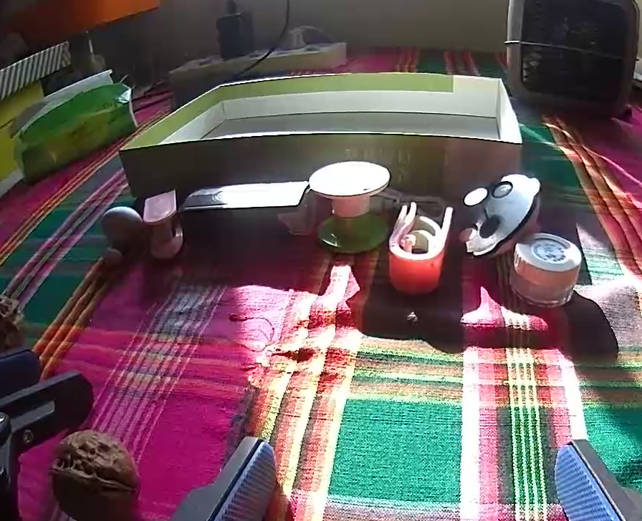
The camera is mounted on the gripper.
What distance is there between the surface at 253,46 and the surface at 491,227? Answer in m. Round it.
Roughly 0.55 m
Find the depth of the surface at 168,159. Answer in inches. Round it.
Roughly 10 in
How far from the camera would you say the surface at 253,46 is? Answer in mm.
Roughly 600 mm
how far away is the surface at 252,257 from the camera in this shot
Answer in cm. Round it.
Roughly 21 cm
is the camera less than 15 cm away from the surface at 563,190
No
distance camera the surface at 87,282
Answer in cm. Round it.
Roughly 22 cm
